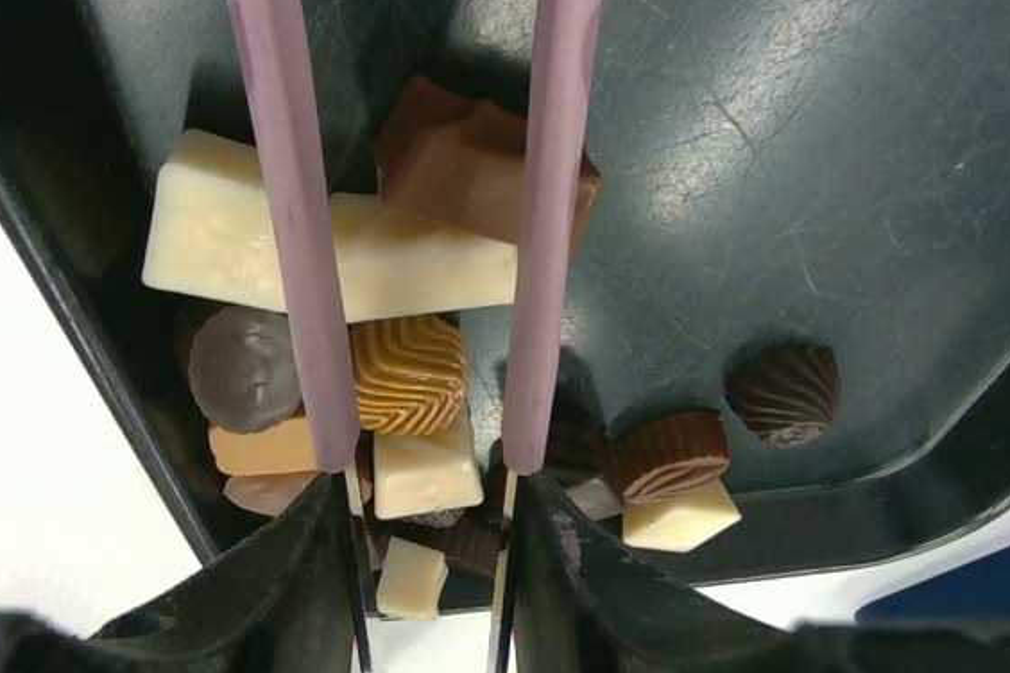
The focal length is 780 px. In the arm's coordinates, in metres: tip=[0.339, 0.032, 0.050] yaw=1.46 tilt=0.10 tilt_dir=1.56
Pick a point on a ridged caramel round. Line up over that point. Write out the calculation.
Ridged caramel round: pixel (407, 349)
Spot straight below the gripper: (422, 371)
Gap right in the image: about -0.002 m
Gap up in the image: about 0.003 m
Image right, in the arm's axes = (cos(yaw), sin(yaw)) = (cos(1.46), sin(1.46)) = (0.111, 0.994)
Image up, in the arm's axes = (-sin(yaw), cos(yaw)) = (-0.994, 0.111)
Move = gap right * image right + gap up * image up = -0.002 * (0.111, 0.994) + 0.003 * (-0.994, 0.111) = (-0.003, -0.002) m
Target = tip + move = (0.339, 0.032) + (-0.003, -0.002) = (0.336, 0.030) m
Distance to move = sqrt((-0.003)^2 + (-0.002)^2) = 0.004 m
Lined up already (within 0.02 m)? 0.004 < 0.02, so yes
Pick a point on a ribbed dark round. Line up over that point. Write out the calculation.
Ribbed dark round: pixel (781, 385)
Spot straight below the gripper: (422, 371)
Gap right in the image: about 0.093 m
Gap up in the image: about -0.028 m
Image right, in the arm's axes = (cos(yaw), sin(yaw)) = (cos(1.46), sin(1.46)) = (0.111, 0.994)
Image up, in the arm's axes = (-sin(yaw), cos(yaw)) = (-0.994, 0.111)
Move = gap right * image right + gap up * image up = 0.093 * (0.111, 0.994) + (-0.028) * (-0.994, 0.111) = (0.038, 0.089) m
Target = tip + move = (0.339, 0.032) + (0.038, 0.089) = (0.377, 0.121) m
Distance to move = sqrt(0.038^2 + 0.089^2) = 0.097 m
Lined up already (within 0.02 m)? 0.097 >= 0.02, so no
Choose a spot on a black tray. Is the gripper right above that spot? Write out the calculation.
Black tray: pixel (892, 111)
Spot straight below the gripper: (422, 371)
Gap right in the image: about 0.091 m
Gap up in the image: about 0.046 m
Image right, in the arm's axes = (cos(yaw), sin(yaw)) = (cos(1.46), sin(1.46)) = (0.111, 0.994)
Image up, in the arm's axes = (-sin(yaw), cos(yaw)) = (-0.994, 0.111)
Move = gap right * image right + gap up * image up = 0.091 * (0.111, 0.994) + 0.046 * (-0.994, 0.111) = (-0.036, 0.096) m
Target = tip + move = (0.339, 0.032) + (-0.036, 0.096) = (0.303, 0.128) m
Distance to move = sqrt((-0.036)^2 + 0.096^2) = 0.103 m
Lined up (within 0.02 m)? 0.103 >= 0.02, so no
